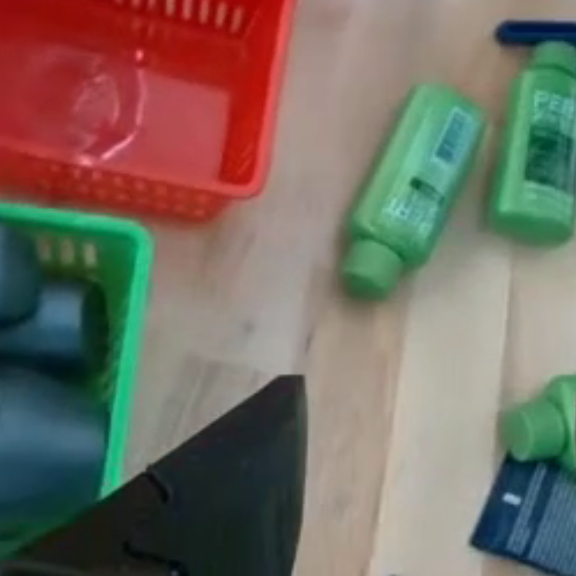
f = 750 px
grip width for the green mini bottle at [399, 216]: 3 centimetres
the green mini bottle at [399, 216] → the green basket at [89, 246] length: 12 centimetres
